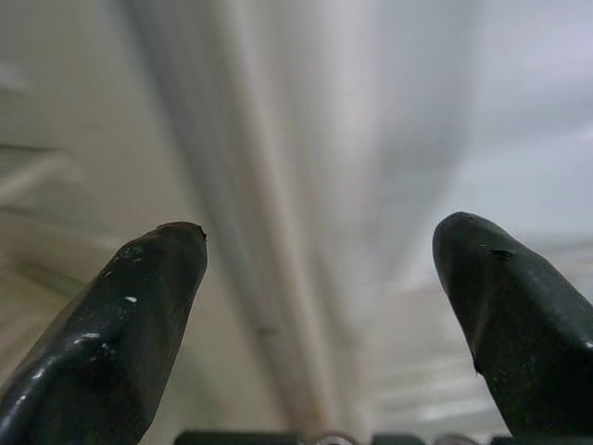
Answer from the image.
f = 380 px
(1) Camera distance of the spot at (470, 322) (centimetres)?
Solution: 8.2cm
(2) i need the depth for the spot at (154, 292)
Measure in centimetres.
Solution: 6.9cm
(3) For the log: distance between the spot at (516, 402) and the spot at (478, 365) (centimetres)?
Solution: 1.1cm
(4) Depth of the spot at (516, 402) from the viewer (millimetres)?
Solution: 68mm
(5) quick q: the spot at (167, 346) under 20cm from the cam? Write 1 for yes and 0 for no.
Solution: 1
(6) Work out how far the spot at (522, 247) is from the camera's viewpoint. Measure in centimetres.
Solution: 7.4cm
